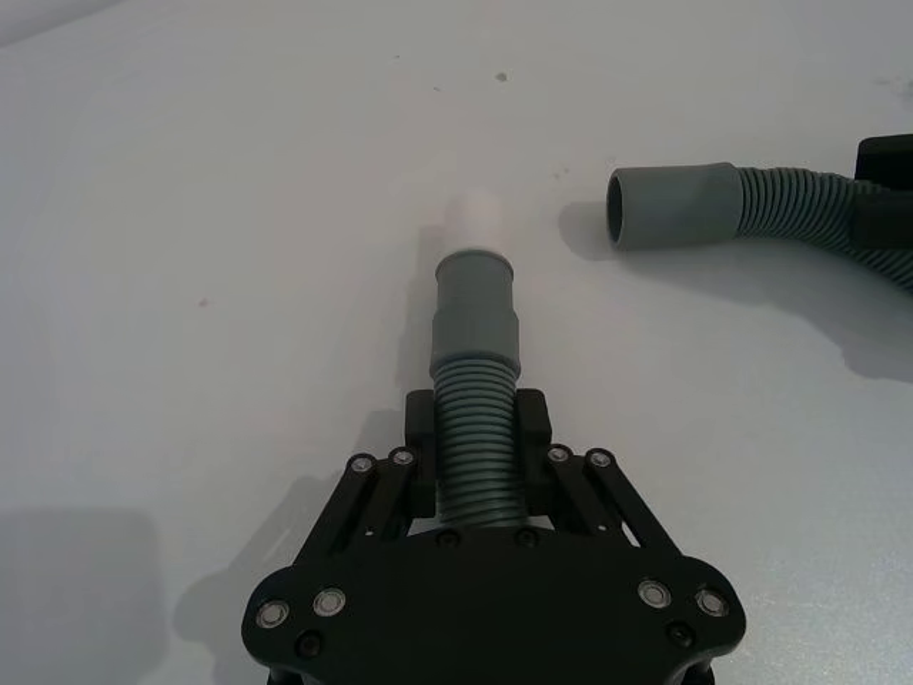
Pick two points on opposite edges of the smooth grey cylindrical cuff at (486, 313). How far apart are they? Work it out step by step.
True size ≈ 2.2 cm
Endpoints: (436, 312), (516, 315)
Size in the image = sqrt((516 - 436)^2 + (315 - 312)^2) = 80 px
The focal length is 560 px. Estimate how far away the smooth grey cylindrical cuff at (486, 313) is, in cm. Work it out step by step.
Depth = focal length * true size / size in the image = 560 * 2.2 / 80 = 15.4 cm
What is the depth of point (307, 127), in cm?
18.3
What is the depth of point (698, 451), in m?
0.148
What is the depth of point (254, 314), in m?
0.149
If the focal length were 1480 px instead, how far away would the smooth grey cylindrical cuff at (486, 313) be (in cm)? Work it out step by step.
Depth = focal length * true size / size in the image = 1480 * 2.2 / 80 = 40.7 cm
